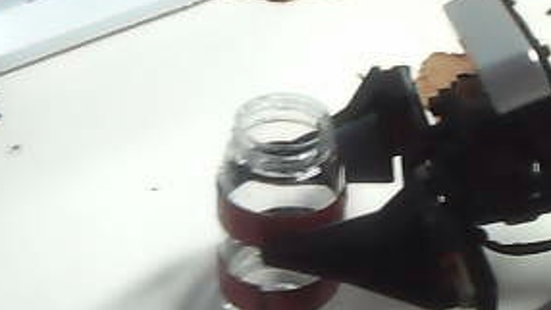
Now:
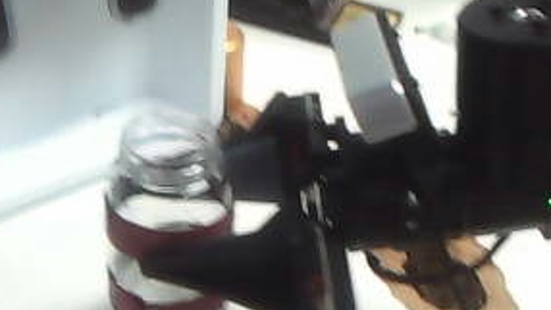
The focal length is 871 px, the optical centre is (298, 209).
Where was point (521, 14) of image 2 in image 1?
moved
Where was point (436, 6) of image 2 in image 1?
out of view
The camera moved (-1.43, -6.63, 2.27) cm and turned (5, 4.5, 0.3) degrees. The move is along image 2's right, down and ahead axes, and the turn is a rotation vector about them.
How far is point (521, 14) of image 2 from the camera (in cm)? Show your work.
In image 1: it moved, so can't triangulate
Depth ~ 36.8 cm
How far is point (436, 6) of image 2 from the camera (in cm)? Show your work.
In image 1: out of view, so can't triangulate
Depth ~ 88.4 cm
